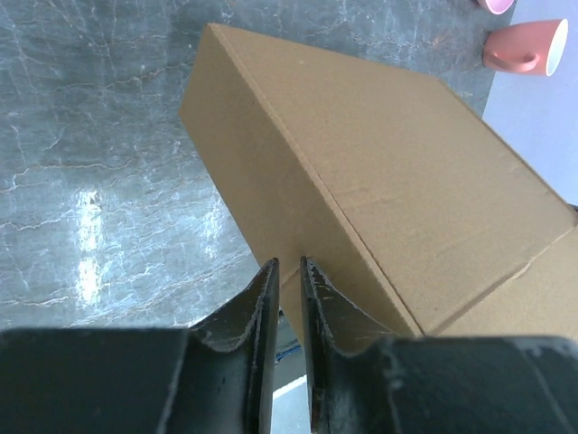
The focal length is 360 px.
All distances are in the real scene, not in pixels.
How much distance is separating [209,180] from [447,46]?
429 mm

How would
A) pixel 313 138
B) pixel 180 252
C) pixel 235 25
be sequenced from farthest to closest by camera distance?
pixel 180 252, pixel 235 25, pixel 313 138

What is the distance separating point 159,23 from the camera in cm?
23.6

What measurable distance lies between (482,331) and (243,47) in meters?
0.17

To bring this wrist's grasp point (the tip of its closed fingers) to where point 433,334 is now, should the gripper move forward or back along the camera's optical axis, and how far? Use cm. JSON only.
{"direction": "back", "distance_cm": 2.7}

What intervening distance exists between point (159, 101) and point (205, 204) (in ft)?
0.30

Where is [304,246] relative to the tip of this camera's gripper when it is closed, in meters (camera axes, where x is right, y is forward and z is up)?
(0.006, 0.002, 0.007)

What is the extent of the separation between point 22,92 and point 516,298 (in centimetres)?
28.1

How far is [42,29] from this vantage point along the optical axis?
7.69 inches

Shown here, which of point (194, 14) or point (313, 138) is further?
point (194, 14)

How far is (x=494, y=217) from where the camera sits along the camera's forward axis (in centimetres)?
20.9

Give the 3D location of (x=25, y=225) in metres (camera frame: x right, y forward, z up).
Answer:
(-0.166, 0.217, -0.005)

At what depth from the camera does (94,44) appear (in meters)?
0.21

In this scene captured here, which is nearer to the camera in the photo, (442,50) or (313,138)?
(313,138)

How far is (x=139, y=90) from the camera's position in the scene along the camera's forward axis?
24.0 centimetres

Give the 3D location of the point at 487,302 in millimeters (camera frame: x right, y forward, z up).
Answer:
(83, 151, -36)

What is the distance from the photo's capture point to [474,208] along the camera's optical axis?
0.666 ft

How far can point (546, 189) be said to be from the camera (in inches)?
11.77

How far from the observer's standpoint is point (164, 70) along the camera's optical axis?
0.25 metres

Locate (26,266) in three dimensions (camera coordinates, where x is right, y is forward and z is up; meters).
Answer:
(-0.171, 0.224, -0.031)

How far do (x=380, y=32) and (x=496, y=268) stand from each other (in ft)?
1.08

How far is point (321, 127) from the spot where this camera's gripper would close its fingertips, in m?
0.07

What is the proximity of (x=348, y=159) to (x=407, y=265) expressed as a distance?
56 mm

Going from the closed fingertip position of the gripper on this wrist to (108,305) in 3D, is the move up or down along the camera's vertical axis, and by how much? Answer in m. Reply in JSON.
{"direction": "down", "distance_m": 0.048}

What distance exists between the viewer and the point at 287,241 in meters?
0.16

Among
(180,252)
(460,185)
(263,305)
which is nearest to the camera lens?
(263,305)
